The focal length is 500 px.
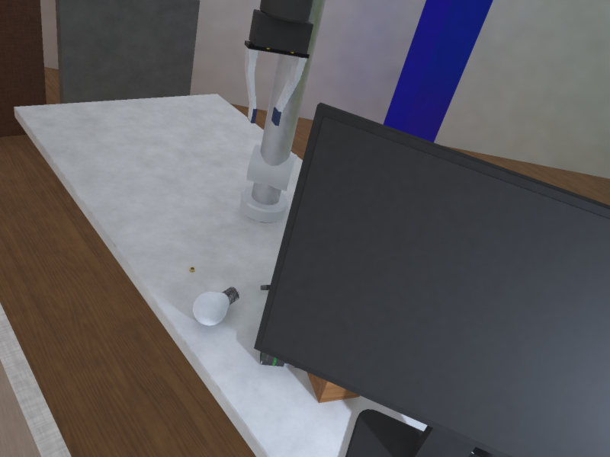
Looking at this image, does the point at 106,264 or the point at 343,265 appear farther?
the point at 106,264

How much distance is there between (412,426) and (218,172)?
0.755 meters

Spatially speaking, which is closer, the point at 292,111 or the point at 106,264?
the point at 292,111

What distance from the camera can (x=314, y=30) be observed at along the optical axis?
870 millimetres

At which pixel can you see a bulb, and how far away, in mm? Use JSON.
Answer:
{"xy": [213, 305], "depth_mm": 805}

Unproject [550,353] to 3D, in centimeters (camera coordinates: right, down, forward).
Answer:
(25.0, 12.8, 51.3)

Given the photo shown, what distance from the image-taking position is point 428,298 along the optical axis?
20.80 inches

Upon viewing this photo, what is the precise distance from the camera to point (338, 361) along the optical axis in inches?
24.21

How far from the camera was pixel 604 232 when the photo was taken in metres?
0.436

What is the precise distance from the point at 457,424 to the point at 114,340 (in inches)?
48.00

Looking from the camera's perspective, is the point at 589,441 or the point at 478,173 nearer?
the point at 478,173

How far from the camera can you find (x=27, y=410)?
0.455 meters

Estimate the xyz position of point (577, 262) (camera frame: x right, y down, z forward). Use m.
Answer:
(0.248, 0.031, 0.457)

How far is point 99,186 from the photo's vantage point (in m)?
1.080

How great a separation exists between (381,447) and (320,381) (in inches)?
4.89

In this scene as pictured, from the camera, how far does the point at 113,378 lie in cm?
143.6

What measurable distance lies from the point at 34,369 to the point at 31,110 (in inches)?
27.91

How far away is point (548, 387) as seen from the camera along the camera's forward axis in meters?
0.534
